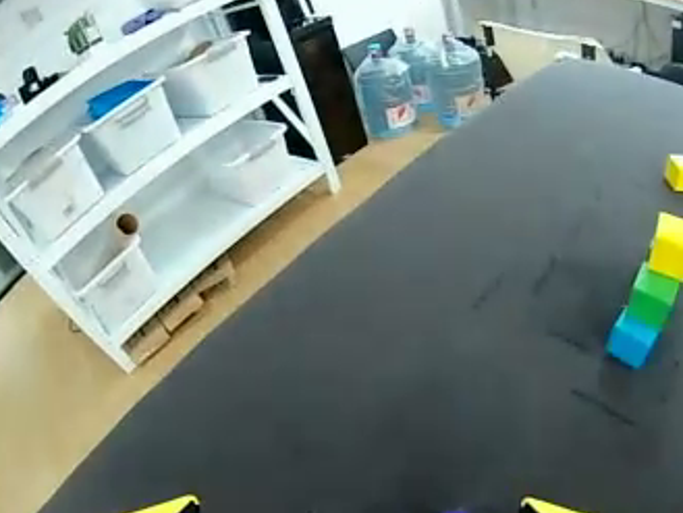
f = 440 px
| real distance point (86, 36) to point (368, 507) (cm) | 148.7 |
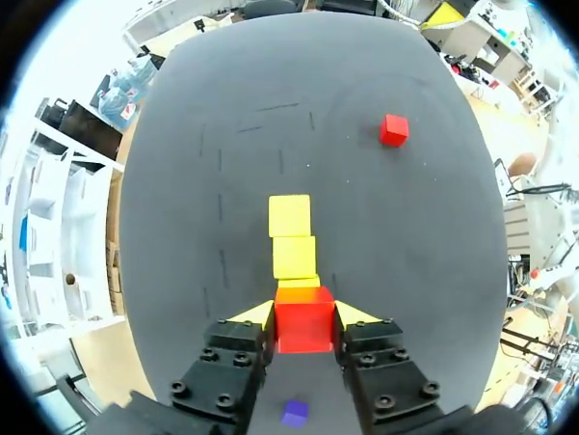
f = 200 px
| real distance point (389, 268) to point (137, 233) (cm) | 37.0 |
